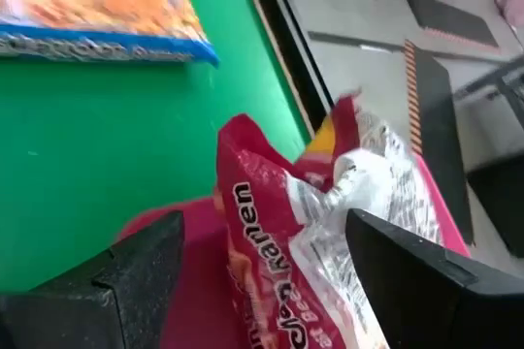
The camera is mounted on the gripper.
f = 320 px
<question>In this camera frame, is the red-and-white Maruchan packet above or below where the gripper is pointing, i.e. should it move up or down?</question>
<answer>Down</answer>
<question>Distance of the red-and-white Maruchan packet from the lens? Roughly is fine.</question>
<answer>11 cm</answer>
